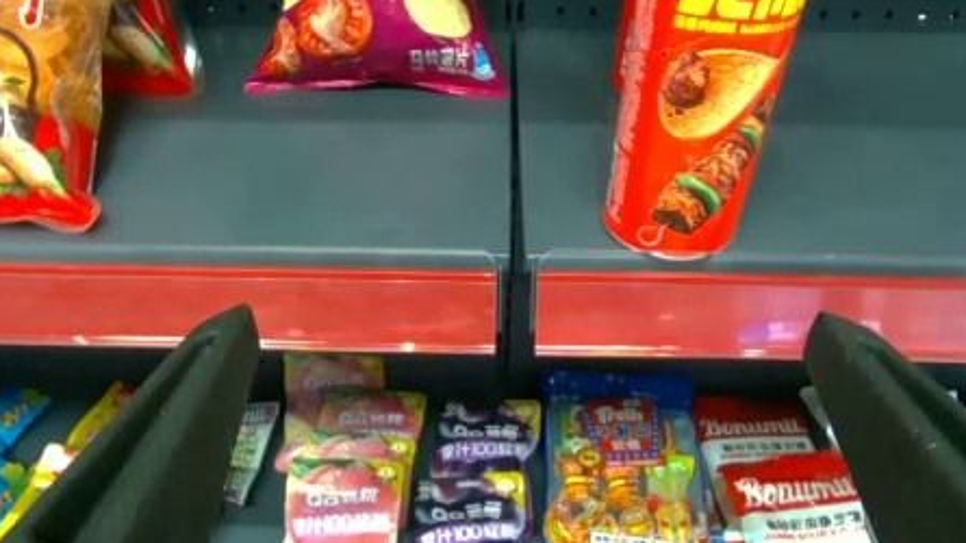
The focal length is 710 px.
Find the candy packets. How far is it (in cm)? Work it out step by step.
Pixel: (634, 474)
Edge pixels: (551, 475), (705, 481)
Size in pixels = √((705 - 551)² + (481 - 475)²) = 154 px
Actual size ≈ 15.1 cm
Depth = focal length · actual size / size in pixels = 710 · 15.1 / 154 = 69.6 cm
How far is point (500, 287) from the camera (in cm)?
32.2
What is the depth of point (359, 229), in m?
0.330
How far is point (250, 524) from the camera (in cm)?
68.4
